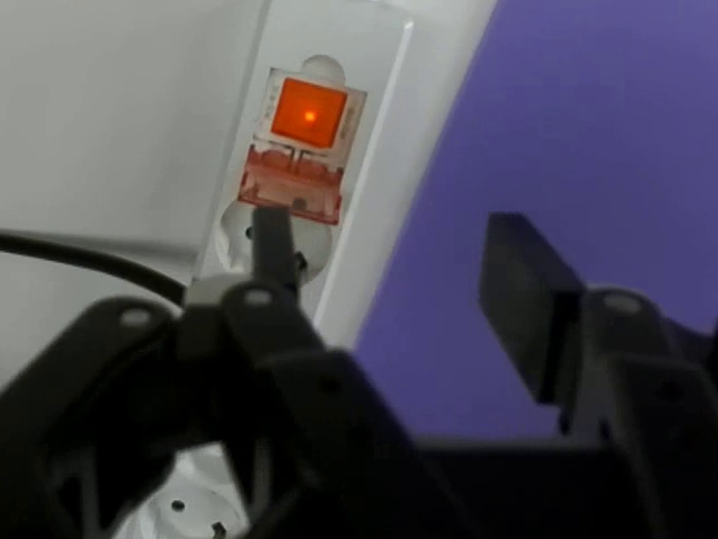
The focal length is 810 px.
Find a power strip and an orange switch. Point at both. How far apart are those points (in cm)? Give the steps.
Power strip: pixel (332, 39), depth ~ 26.6 cm
Orange switch: pixel (312, 102), depth ~ 27.3 cm
Offset in the image plane ~ 2.1 cm
Depth offset = 27.3 - 26.6 = 0.7 cm
Distance = sqrt(offset in the image plane**2 + depth offset**2) = sqrt(2.1**2 + 0.7**2) = 2.2 cm
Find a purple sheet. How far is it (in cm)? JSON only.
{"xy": [701, 108], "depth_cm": 30.0}
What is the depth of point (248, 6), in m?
0.299
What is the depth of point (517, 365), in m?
0.149
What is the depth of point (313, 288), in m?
0.302
